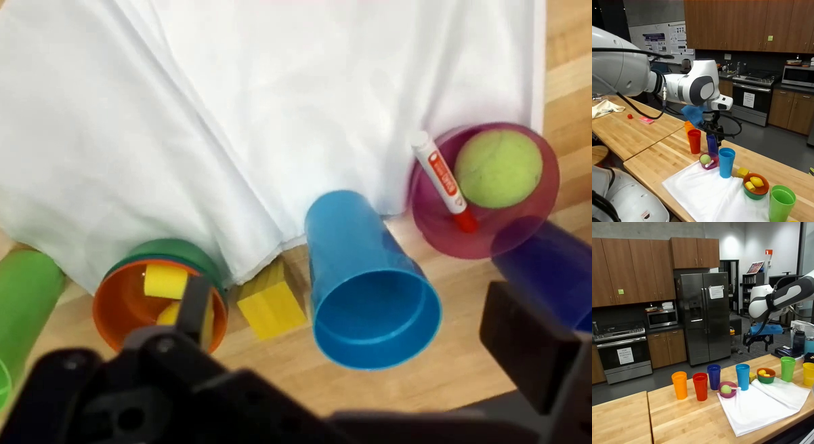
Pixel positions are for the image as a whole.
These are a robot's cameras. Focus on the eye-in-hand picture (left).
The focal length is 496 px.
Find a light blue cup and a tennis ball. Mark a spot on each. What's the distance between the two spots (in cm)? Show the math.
Light blue cup: pixel (350, 237), depth ~ 37.1 cm
Tennis ball: pixel (499, 168), depth ~ 38.2 cm
Gap in the image plane ~ 12.7 cm
Depth gap = 38.2 - 37.1 = 1.1 cm
Total distance = sqrt(gap in the image plane**2 + depth gap**2) = sqrt(12.7**2 + 1.1**2) = 12.7 cm
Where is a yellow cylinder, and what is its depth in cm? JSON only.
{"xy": [165, 281], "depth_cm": 44.5}
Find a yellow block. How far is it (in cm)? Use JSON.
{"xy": [269, 306], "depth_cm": 46.0}
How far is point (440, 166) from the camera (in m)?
0.38
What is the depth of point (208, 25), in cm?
39.7
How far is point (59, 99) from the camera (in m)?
0.42
